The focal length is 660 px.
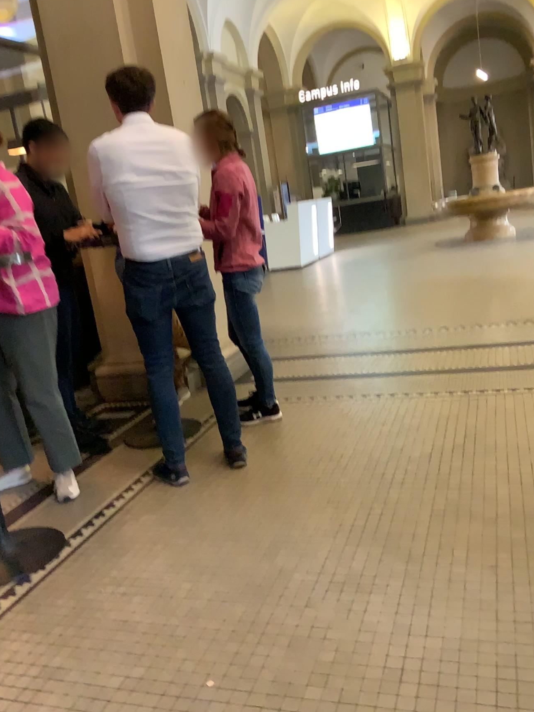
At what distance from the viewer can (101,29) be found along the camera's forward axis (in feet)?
13.6

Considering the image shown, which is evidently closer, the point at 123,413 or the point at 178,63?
the point at 123,413

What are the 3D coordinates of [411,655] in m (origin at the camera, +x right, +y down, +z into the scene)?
(0.36, 0.75, 1.66)

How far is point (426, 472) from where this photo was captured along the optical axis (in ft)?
8.82

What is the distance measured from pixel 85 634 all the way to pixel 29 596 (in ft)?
1.16

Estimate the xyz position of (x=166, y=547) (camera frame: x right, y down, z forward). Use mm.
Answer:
(-366, 695, 2407)

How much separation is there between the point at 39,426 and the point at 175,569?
1119mm

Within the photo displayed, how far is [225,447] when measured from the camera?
305 cm

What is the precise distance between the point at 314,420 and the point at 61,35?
286cm

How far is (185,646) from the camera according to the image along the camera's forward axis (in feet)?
6.02

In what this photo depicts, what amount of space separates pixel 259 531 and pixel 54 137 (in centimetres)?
228

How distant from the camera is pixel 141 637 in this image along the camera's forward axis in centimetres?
191

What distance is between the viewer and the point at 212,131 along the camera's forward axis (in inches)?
127

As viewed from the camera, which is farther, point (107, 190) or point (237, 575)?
point (107, 190)

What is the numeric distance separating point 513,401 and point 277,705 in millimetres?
2252

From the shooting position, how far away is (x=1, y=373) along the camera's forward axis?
9.96ft

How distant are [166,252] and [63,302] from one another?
2.02 meters

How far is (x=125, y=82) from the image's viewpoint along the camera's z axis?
8.93 ft

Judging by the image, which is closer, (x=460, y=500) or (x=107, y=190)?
(x=460, y=500)

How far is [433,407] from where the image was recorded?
3.44 meters

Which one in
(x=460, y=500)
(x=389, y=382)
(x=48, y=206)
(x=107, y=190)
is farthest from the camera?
(x=389, y=382)

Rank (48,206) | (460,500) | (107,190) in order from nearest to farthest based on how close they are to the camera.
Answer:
(460,500)
(107,190)
(48,206)

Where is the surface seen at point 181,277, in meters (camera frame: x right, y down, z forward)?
(-0.37, -0.34, 2.86)
